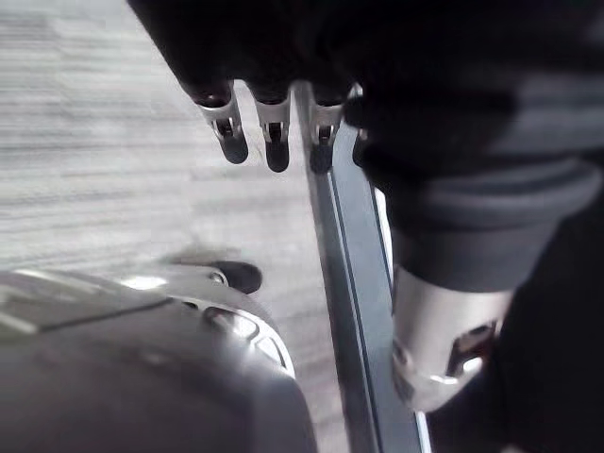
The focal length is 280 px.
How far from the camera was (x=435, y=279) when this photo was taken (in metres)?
0.079

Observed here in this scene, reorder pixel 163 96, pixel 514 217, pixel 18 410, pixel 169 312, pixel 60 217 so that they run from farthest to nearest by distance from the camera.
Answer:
1. pixel 163 96
2. pixel 60 217
3. pixel 169 312
4. pixel 18 410
5. pixel 514 217

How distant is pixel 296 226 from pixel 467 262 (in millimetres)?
584

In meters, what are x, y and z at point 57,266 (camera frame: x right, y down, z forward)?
(-0.454, 0.057, 0.511)

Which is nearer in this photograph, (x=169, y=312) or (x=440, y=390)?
(x=440, y=390)

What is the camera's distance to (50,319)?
141 millimetres

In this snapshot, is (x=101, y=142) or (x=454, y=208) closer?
(x=454, y=208)

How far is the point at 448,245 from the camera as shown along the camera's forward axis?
0.232ft

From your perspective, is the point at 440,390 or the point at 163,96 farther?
the point at 163,96

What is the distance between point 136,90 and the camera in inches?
22.78

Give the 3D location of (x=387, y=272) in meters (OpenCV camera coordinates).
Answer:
(0.147, 0.073, 0.554)

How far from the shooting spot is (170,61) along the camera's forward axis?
3.38 inches

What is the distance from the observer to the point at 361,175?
56.5cm

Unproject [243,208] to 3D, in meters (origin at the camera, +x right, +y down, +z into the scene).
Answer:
(-0.147, -0.057, 0.618)

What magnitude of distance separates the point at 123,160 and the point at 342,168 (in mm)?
426

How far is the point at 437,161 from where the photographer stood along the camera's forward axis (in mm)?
61

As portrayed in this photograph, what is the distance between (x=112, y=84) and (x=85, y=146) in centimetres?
13.7

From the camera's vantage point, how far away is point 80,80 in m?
0.550

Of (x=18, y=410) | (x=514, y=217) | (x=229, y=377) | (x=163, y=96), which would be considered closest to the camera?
(x=514, y=217)

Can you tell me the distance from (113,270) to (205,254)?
163mm

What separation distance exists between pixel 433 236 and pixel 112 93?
705 millimetres

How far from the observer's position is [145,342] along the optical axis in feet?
0.484
